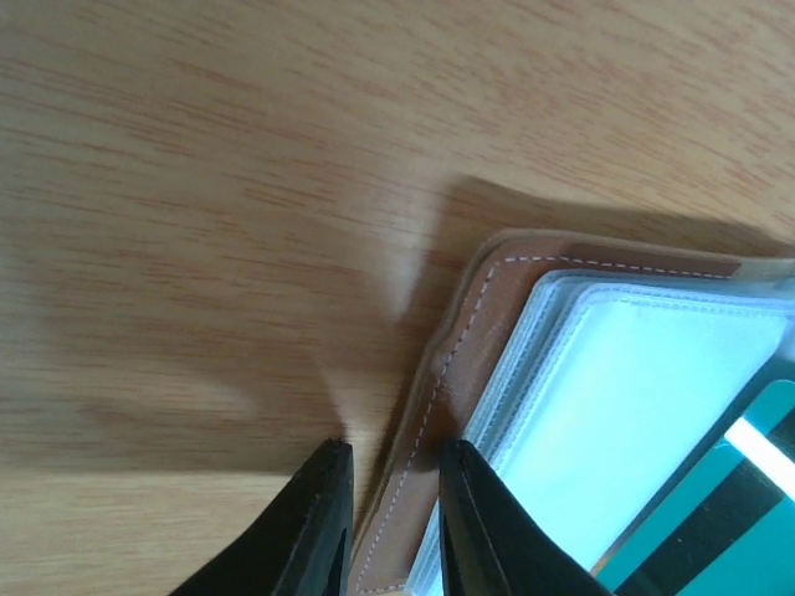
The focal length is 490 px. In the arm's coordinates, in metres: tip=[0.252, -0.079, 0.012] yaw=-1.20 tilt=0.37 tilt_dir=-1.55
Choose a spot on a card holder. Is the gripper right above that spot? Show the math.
Card holder: at (462, 354)
Where the gripper would land: (396, 465)
Gap right in the image ≈ 0.012 m
Gap up in the image ≈ 0.025 m
Image right, in the arm's axes = (cos(yaw), sin(yaw)) = (cos(-1.20), sin(-1.20)) = (0.362, -0.932)
Image up, in the arm's axes = (-sin(yaw), cos(yaw)) = (0.932, 0.362)
Move = gap right * image right + gap up * image up = 0.012 * (0.362, -0.932) + 0.025 * (0.932, 0.362) = (0.028, -0.002) m
New position = tip + move = (0.252, -0.079) + (0.028, -0.002) = (0.280, -0.081) m
Distance to move = sqrt(0.028^2 + (-0.002)^2) = 0.028 m
Lined up (within 0.02 m)? 0.028 >= 0.02, so no
